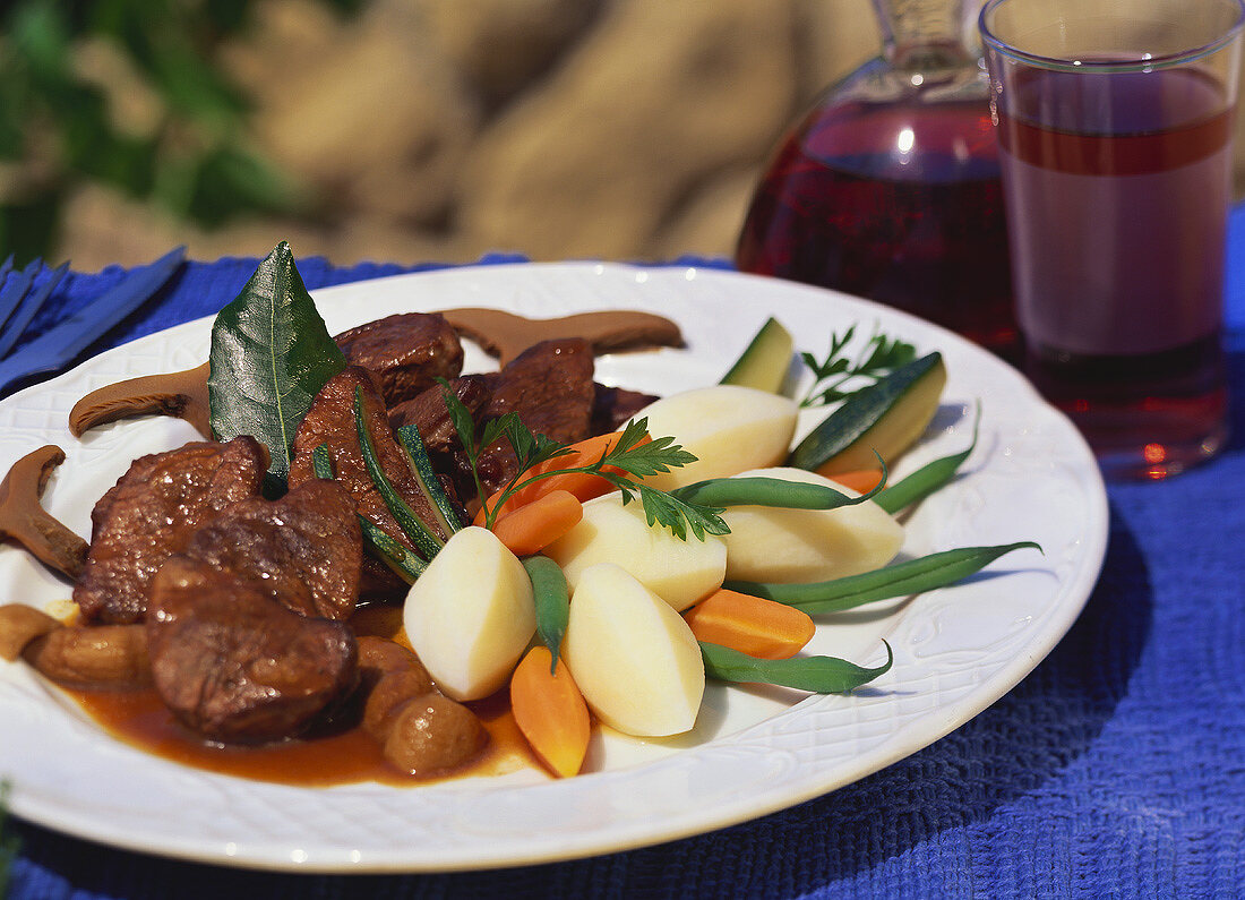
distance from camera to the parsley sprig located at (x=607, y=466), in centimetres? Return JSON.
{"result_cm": 50.0}
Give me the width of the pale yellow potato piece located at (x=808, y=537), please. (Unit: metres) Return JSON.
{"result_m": 0.029}
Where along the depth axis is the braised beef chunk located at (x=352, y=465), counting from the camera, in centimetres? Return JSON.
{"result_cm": 48.9}
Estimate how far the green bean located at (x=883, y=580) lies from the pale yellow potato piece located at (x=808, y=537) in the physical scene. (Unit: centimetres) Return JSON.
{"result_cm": 2.2}
